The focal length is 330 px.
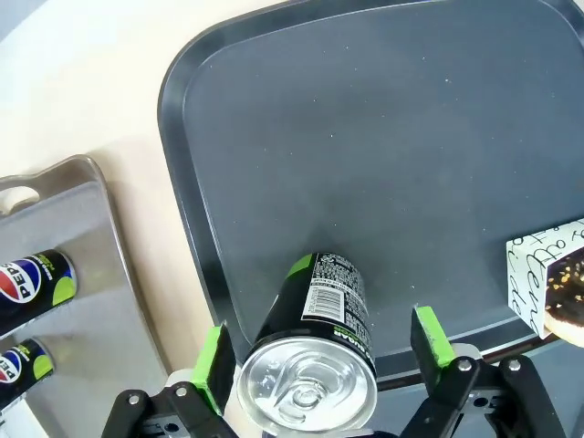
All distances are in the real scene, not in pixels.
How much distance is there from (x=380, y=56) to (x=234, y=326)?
0.665 feet

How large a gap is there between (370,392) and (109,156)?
213 millimetres

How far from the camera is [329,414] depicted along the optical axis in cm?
12.7

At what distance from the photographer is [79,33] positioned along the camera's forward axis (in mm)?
185

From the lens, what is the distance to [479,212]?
7.85 inches

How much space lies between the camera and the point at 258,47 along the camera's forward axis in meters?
0.182

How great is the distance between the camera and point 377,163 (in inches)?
7.59

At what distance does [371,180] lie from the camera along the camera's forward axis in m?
0.195

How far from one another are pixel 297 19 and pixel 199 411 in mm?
207

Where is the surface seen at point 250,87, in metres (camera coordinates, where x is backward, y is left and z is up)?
(-0.185, 0.021, 0.083)

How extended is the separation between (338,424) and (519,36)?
0.902 feet

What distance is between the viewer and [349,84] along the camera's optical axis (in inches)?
7.21

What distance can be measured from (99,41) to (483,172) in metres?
0.283

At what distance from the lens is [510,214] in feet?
0.656

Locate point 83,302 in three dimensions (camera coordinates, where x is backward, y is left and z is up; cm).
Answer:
(-23.9, 17.0, -6.4)

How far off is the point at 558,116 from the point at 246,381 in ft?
0.912

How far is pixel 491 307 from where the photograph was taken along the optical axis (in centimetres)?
21.5

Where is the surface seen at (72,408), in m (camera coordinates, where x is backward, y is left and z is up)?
(-0.277, 0.239, -0.205)
